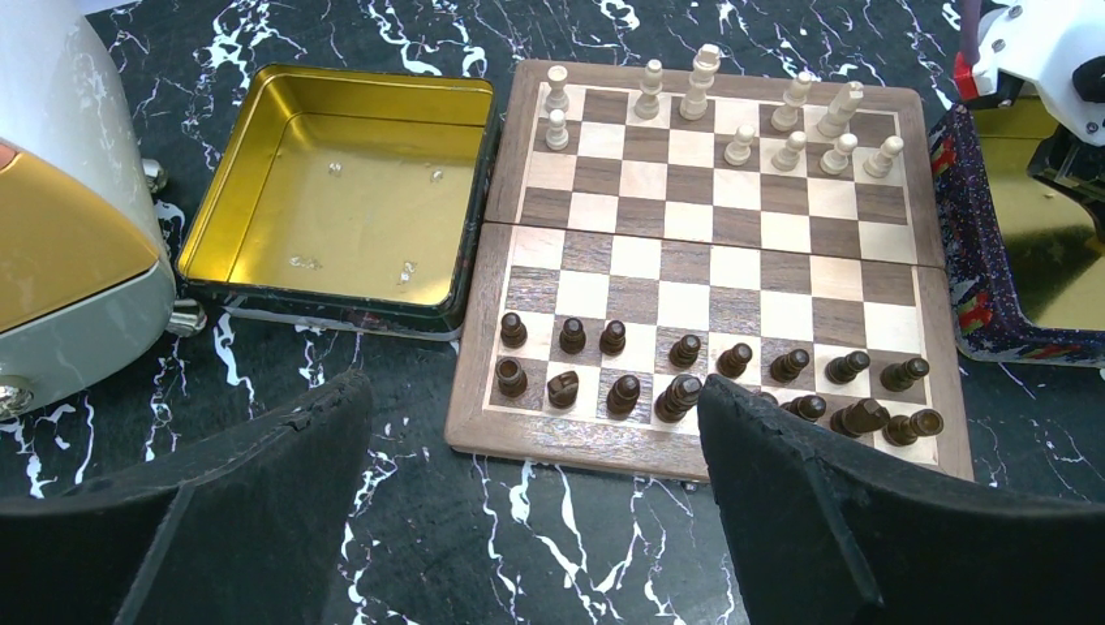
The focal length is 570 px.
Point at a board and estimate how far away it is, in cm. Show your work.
Position in the image: (661, 240)
Edges: (477, 257), (947, 297)
Apparent size = √((947 - 477)² + (297 - 257)²) = 472 px
Actual size ≈ 28.7 cm
Distance from the camera = focal length · actual size / apparent size = 570 · 28.7 / 472 = 34.7 cm
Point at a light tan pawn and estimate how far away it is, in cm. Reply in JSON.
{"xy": [880, 162], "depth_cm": 36.1}
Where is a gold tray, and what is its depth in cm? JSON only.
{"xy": [331, 215], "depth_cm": 39.8}
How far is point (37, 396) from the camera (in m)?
0.32
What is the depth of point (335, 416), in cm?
12.2
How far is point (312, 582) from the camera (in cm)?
11.0
